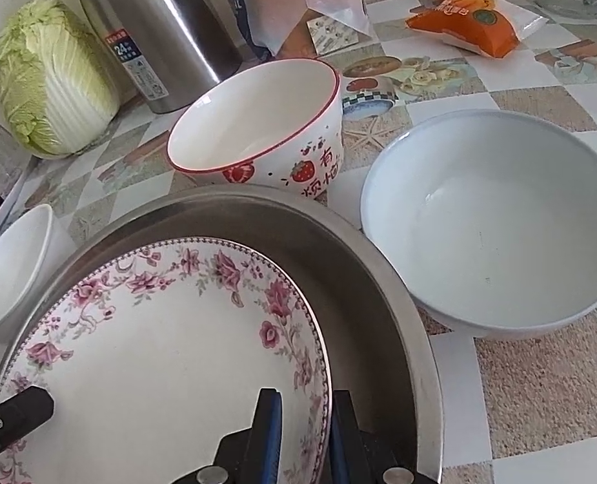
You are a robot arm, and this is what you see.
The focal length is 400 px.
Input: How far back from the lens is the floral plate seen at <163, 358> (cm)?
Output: That's 16.8 cm.
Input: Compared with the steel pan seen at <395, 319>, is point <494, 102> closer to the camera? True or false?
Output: false
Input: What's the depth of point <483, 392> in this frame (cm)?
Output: I'd say 14.8 cm.
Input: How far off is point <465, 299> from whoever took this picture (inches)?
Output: 6.5 in or so.
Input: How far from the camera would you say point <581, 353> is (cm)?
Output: About 14.0 cm from the camera.
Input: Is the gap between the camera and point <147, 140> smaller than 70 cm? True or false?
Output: true
